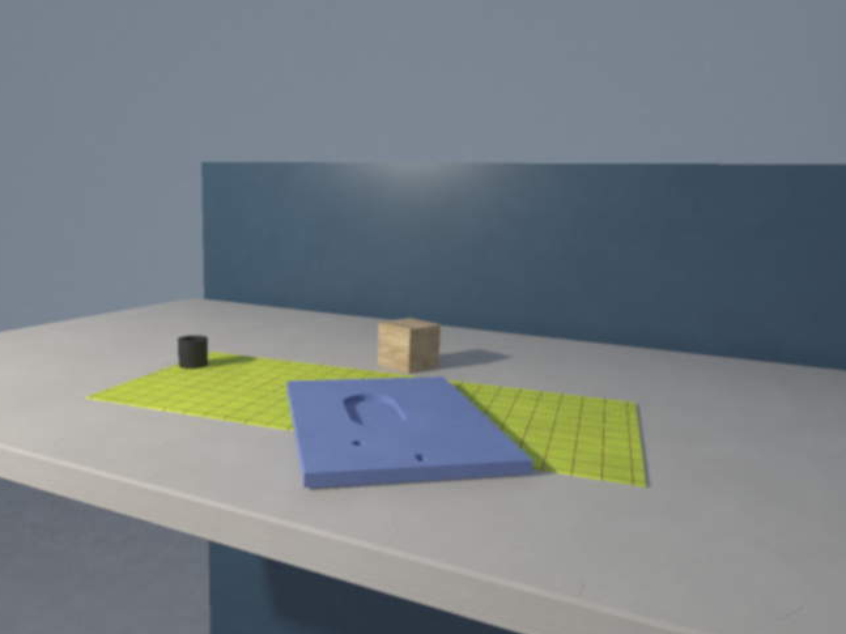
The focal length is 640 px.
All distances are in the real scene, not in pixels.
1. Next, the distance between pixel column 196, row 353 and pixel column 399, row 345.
around 8.8 inches
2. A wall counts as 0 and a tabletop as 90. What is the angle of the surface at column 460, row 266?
around 0°
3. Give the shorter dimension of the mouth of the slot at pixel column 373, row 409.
around 1.9 inches
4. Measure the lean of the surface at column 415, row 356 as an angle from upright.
around 0°
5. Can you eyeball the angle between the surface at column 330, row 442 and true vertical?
around 90°
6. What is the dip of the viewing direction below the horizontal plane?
around 10°
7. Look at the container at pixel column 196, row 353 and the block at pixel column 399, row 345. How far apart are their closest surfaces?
around 7.6 inches
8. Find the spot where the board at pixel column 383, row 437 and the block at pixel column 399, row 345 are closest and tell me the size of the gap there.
around 2.3 inches
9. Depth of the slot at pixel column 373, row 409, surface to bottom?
around 0.3 inches
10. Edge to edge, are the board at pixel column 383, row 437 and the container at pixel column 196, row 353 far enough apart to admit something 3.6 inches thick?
yep
